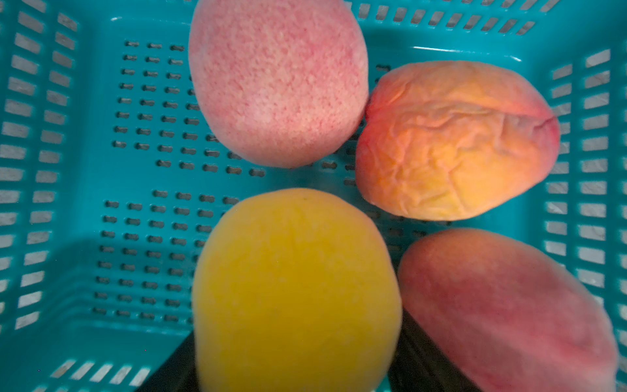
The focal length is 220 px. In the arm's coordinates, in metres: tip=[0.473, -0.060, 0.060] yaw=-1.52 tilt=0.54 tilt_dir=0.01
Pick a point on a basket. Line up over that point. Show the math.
Basket: pixel (120, 178)
Going straight down, the gripper lands at: (308, 309)
Gap right in the image: about -0.117 m
Gap up in the image: about 0.058 m
Image right, in the arm's axes = (cos(yaw), sin(yaw)) = (cos(-1.52), sin(-1.52)) = (0.051, -0.999)
Image up, in the arm's axes = (-sin(yaw), cos(yaw)) = (0.999, 0.051)
Move = gap right * image right + gap up * image up = -0.117 * (0.051, -0.999) + 0.058 * (0.999, 0.051) = (0.052, 0.120) m
Goal = tip + move = (0.473, -0.060) + (0.052, 0.120) = (0.525, 0.060) m
Length of the move = sqrt(0.052^2 + 0.120^2) = 0.131 m
Already lined up (within 0.02 m)? 0.131 >= 0.02, so no
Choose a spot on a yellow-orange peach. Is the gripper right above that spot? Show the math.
Yellow-orange peach: pixel (458, 144)
Going straight down, the gripper lands at: (308, 309)
Gap right in the image: about 0.050 m
Gap up in the image: about 0.062 m
Image right, in the arm's axes = (cos(yaw), sin(yaw)) = (cos(-1.52), sin(-1.52)) = (0.051, -0.999)
Image up, in the arm's axes = (-sin(yaw), cos(yaw)) = (0.999, 0.051)
Move = gap right * image right + gap up * image up = 0.050 * (0.051, -0.999) + 0.062 * (0.999, 0.051) = (0.064, -0.047) m
Goal = tip + move = (0.473, -0.060) + (0.064, -0.047) = (0.537, -0.107) m
Length of the move = sqrt(0.064^2 + (-0.047)^2) = 0.079 m
Lined up (within 0.02 m)? 0.079 >= 0.02, so no
